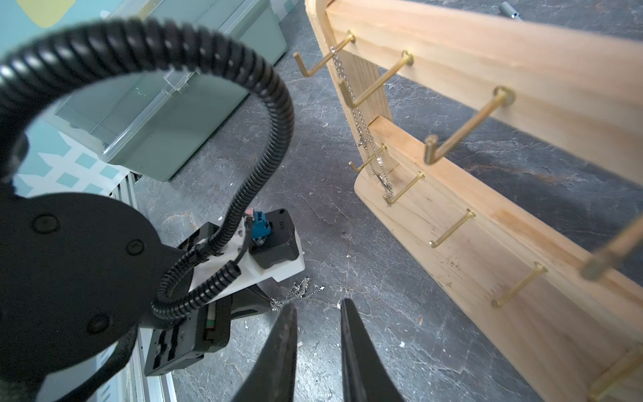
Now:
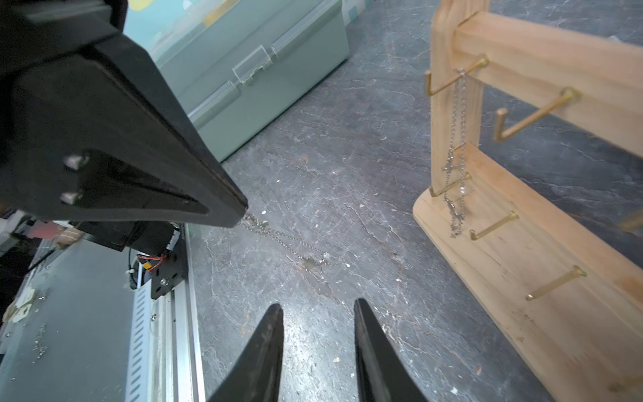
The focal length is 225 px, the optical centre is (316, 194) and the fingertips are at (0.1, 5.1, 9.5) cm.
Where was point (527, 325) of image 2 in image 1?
[453, 271]
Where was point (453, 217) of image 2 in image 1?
[384, 187]
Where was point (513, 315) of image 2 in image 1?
[442, 265]
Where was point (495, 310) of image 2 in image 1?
[428, 264]
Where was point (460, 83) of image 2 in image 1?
[336, 60]
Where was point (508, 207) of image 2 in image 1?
[415, 168]
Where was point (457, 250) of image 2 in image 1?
[393, 217]
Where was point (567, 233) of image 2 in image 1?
[457, 182]
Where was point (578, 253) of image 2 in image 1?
[466, 197]
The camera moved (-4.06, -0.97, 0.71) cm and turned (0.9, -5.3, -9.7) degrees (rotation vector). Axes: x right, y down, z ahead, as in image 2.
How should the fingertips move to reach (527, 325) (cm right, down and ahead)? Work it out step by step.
Match in image 1: (453, 271)
Lens distortion: small
Without the rotation = (453, 271) rotated by (-0.9, 5.3, 9.7) degrees = (468, 305)
Disparity in x = 468 - 527 = -59 px
Pixels from centre = 468 - 316 = 152 px
Depth = (focal length · move right - pixels from centre · move ahead) / disparity = (225 · (-4.06) - 152 · 0.71) / (-59) = (-913.5 - 107.92) / (-59) = -1021.42 / (-59) = 17.3 cm
Right of the camera ≈ 16.3 cm
Down from the camera ≈ 9.4 cm
Offset = (right, down, depth) - fingertips = (16.3, 9.4, 17.3) - (0.1, 5.1, 9.5) = (16.2, 4.3, 7.8) cm
If I closed now, would that point be between the fingertips? no
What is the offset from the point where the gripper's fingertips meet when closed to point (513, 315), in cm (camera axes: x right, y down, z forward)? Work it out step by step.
Match in image 1: (442, 265)
Lens distortion: small
Without the rotation = (442, 265) rotated by (-0.9, 5.3, 9.7) degrees = (456, 296)
Disparity in x = 456 - 513 = -57 px
Pixels from centre = 456 - 316 = 140 px
Depth = (focal length · move right - pixels from centre · move ahead) / disparity = (225 · (-4.06) - 140 · 0.71) / (-57) = (-913.5 - 99.4) / (-57) = -1012.9 / (-57) = 17.8 cm
Right of the camera ≈ 15.6 cm
Down from the camera ≈ 9.0 cm
Offset = (right, down, depth) - fingertips = (15.6, 9.0, 17.8) - (0.1, 5.1, 9.5) = (15.5, 3.9, 8.3) cm
If I closed now, would that point be between the fingertips? no
